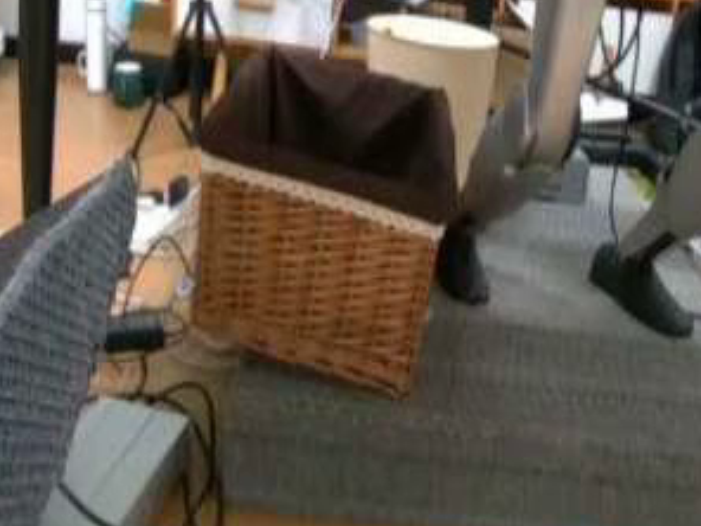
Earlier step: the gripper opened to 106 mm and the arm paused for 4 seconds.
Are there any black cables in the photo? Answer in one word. Yes
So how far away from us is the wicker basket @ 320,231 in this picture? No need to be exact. About 95 cm from the camera.
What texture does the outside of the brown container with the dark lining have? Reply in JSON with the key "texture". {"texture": "woven"}
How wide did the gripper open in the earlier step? The gripper opened to 106 mm.
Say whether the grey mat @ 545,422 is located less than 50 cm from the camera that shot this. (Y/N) N
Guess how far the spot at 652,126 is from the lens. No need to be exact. That's 215 cm.
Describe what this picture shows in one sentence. A wicker basket with a dark brown cloth lining stands on the floor of a cluttered room, with a cream-coloured round container behind it, cables to the left and a grey rug to the right.
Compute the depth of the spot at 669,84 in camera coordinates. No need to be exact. The depth is 228 cm.
